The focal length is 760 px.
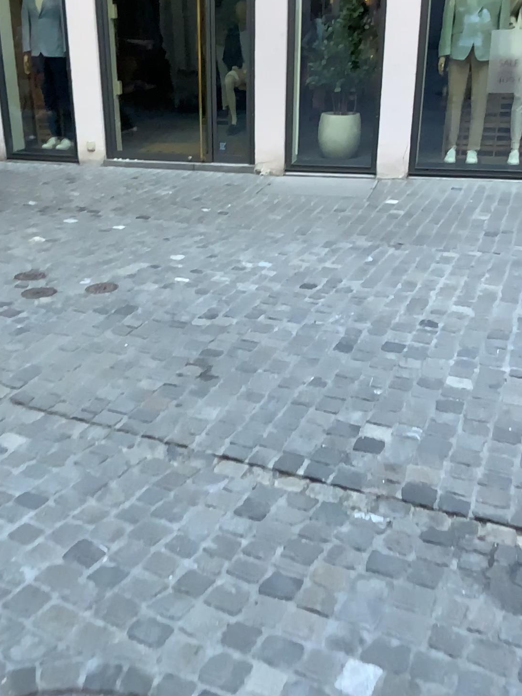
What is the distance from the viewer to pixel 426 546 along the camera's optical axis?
209cm

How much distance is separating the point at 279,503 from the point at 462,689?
2.58 ft

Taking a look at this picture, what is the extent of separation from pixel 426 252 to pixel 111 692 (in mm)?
3619

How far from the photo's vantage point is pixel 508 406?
2.85 m

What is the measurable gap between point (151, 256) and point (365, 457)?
2400mm

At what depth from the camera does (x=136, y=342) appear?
338cm

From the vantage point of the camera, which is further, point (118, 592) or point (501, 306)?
point (501, 306)

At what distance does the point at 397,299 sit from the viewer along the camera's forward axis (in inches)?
153

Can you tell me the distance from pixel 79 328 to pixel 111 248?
4.08 ft

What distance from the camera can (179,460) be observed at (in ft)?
8.25

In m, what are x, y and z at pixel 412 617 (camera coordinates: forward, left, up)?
(1.83, -0.36, -0.64)

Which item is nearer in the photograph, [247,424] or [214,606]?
[214,606]

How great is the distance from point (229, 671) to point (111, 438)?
44.8 inches

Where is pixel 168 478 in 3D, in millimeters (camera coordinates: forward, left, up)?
(2412, 291, -411)

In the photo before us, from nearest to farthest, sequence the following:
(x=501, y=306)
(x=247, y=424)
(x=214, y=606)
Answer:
(x=214, y=606) < (x=247, y=424) < (x=501, y=306)

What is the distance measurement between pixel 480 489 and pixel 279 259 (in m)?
2.41

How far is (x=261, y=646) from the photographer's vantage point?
1735mm

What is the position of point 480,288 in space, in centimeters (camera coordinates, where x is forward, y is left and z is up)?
(407, -115, 31)

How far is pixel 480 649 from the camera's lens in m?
1.75

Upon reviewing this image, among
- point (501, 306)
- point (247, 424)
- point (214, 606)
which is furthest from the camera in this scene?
point (501, 306)

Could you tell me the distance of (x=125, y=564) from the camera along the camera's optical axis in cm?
200

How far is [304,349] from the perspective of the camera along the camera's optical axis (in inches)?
131
